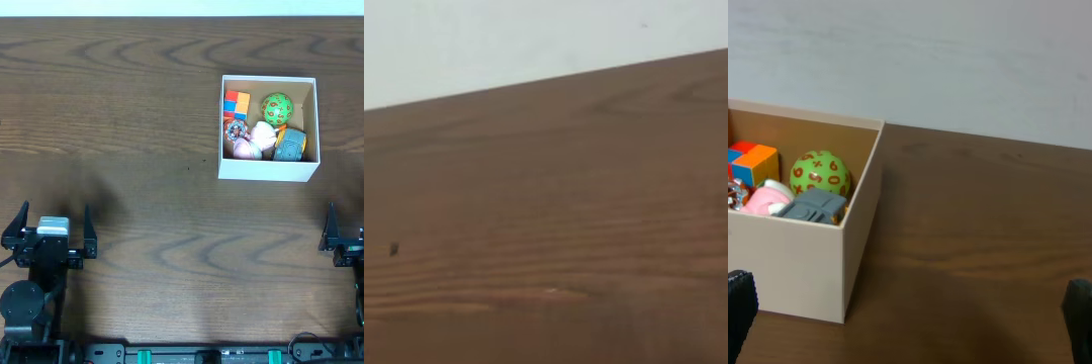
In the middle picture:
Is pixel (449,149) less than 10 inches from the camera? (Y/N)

N

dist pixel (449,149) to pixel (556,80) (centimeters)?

The distance is about 16.0 centimeters.

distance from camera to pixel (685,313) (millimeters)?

Looks like 299 millimeters.

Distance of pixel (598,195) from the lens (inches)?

Somewhere near 16.2 inches.

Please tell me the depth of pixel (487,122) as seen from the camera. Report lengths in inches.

Around 22.2 inches.

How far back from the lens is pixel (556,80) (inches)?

Approximately 24.2 inches.

